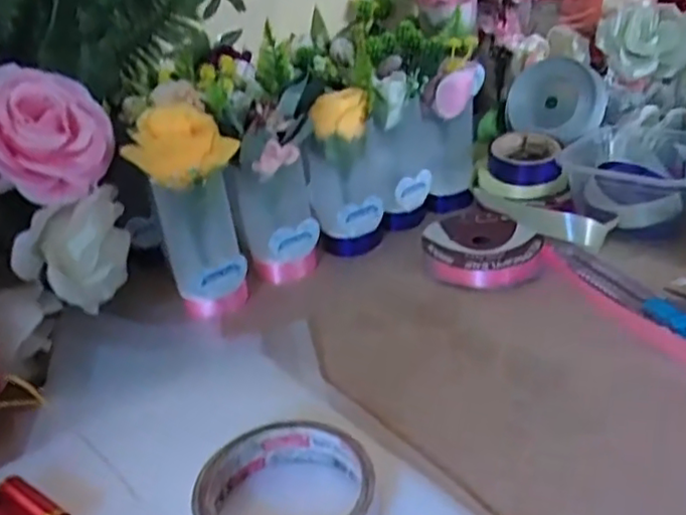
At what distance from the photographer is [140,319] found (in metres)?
0.496

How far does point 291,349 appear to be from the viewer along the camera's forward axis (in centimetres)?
44.8

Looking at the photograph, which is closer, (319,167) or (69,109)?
(69,109)

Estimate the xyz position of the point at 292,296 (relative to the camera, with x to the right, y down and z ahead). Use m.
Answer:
(-0.039, 0.029, 0.509)

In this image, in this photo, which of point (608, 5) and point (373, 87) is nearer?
point (373, 87)

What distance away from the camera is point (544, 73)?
612 mm

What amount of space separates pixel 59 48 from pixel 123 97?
2.17 inches

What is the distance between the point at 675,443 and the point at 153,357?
1.077 feet

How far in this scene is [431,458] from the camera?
1.167ft

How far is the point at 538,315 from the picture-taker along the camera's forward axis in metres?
0.462

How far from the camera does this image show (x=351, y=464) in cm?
34.4

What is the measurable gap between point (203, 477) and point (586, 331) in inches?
10.31

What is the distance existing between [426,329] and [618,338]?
0.122 meters

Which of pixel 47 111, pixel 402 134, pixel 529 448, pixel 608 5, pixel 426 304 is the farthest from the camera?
pixel 608 5

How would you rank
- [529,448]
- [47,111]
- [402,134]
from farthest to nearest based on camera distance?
[402,134]
[47,111]
[529,448]

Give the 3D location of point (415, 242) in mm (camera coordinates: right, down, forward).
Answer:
(63, -12, 577)

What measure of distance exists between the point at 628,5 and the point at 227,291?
18.24 inches

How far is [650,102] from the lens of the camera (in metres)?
0.645

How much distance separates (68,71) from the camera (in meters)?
0.465

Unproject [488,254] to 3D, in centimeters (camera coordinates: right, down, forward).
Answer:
(11.2, -0.2, 52.0)

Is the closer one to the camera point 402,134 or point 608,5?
point 402,134

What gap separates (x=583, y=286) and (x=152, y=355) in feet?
1.025

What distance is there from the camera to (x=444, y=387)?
0.406m
